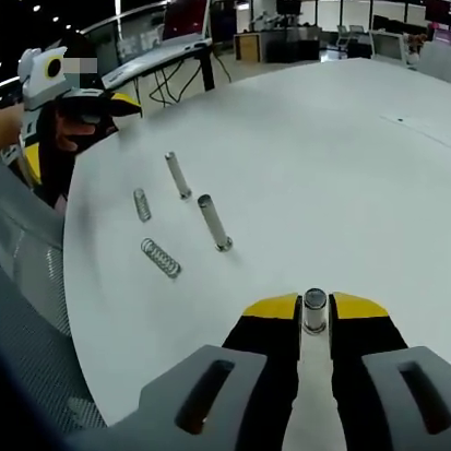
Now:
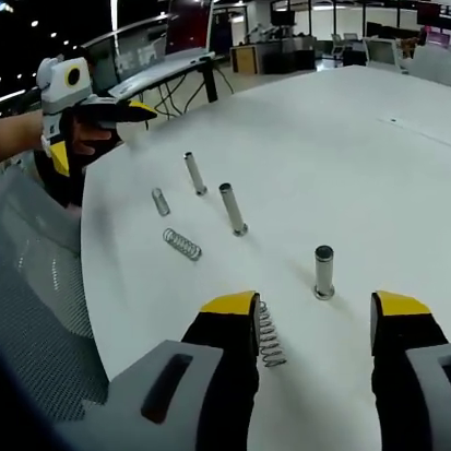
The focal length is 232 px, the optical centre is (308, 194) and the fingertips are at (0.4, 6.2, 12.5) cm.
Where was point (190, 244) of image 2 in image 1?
[169, 258]
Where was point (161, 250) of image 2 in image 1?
[139, 262]
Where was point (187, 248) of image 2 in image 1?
[165, 263]
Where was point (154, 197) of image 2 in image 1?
[136, 198]
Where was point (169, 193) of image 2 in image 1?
[152, 195]
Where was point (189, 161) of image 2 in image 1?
[171, 161]
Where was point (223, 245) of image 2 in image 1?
[204, 260]
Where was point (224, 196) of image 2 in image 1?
[203, 210]
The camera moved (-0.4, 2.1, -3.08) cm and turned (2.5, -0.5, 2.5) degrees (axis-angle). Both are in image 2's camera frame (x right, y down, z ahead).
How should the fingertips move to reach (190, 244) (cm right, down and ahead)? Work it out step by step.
Same point in image 1: (169, 258)
Lens distortion: too large to triangulate
Estimated depth ≈ 20.9 cm
Right of the camera ≈ -11.9 cm
Down from the camera ≈ 5.0 cm
Offset = (right, down, depth) - fingertips = (-11.9, 5.0, 20.9) - (0.4, 6.2, 12.5) = (-12.3, -1.2, 8.4) cm
Would the fingertips close on that exact spot? no
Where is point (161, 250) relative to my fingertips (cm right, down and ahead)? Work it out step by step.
Same point in image 1: (139, 262)
Lens distortion: too large to triangulate
Estimated depth ≈ 21.0 cm
Right of the camera ≈ -16.0 cm
Down from the camera ≈ 6.1 cm
Offset = (right, down, depth) - fingertips = (-16.0, 6.1, 21.0) - (0.4, 6.2, 12.5) = (-16.4, -0.1, 8.5) cm
Would the fingertips close on that exact spot? no
